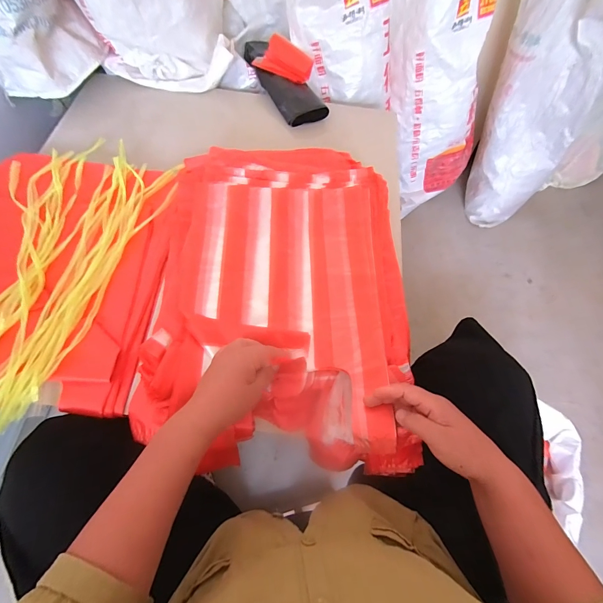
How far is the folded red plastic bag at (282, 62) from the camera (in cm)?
77.0
